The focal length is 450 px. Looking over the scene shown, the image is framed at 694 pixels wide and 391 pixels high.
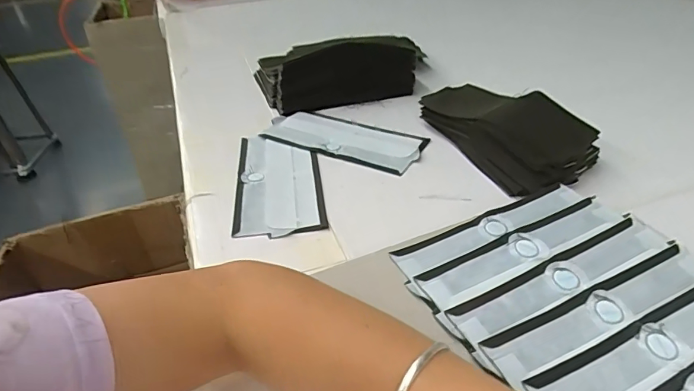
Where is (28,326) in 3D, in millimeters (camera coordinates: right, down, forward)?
(-150, 61, 212)

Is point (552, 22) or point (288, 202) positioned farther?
point (552, 22)

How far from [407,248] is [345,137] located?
257 millimetres

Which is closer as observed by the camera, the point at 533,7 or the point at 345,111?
the point at 345,111

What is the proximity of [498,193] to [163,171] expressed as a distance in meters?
1.375

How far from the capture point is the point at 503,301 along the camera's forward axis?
0.381 meters

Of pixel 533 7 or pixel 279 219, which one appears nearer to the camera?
pixel 279 219

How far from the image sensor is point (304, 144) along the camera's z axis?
659mm

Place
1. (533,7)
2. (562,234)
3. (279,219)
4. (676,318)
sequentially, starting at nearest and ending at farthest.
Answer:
(676,318) < (562,234) < (279,219) < (533,7)

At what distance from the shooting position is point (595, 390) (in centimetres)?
31.6

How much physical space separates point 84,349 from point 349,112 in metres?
0.593

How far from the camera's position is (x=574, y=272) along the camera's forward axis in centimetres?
39.8

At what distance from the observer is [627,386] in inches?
12.46

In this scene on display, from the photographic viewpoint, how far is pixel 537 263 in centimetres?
41.1

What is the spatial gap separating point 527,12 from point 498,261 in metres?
1.531

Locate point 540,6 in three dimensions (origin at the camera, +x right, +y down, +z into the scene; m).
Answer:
(0.704, -0.688, 1.635)

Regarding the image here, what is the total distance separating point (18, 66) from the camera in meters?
2.156

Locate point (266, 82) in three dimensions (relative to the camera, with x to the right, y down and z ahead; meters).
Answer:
(-0.131, -0.185, 0.740)

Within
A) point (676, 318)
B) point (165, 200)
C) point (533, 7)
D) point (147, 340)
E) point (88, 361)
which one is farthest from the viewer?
point (533, 7)

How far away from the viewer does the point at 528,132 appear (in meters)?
0.564

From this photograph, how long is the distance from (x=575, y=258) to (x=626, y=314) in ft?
0.209

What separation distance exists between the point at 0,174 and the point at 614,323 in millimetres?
2033

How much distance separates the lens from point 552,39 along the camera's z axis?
69.70 inches
